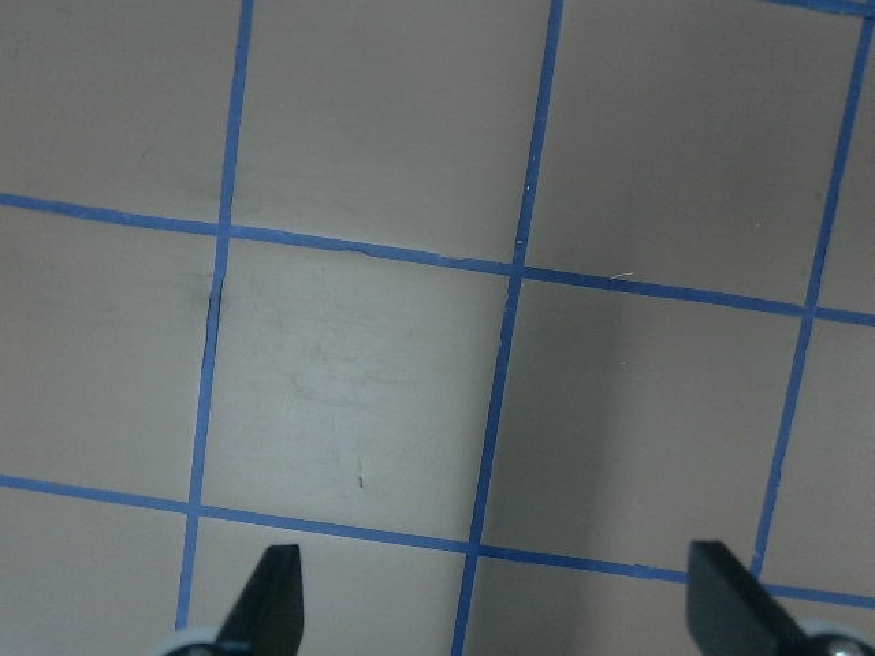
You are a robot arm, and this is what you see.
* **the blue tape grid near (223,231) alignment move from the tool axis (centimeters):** left 19, up 10
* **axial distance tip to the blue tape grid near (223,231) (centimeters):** 37
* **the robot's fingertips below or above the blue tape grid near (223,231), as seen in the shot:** below
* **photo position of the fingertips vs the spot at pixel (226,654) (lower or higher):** higher
